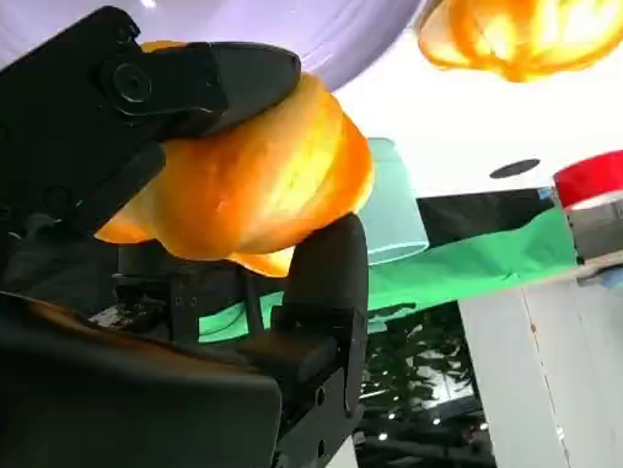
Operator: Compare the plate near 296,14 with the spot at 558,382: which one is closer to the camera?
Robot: plate near 296,14
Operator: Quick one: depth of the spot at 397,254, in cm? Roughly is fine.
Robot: 43
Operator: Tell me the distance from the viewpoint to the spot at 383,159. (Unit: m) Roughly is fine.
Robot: 0.40
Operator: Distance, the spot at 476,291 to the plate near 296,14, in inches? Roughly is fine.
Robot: 34
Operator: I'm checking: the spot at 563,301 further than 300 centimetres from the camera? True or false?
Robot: false
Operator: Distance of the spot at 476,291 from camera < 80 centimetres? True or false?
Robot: false
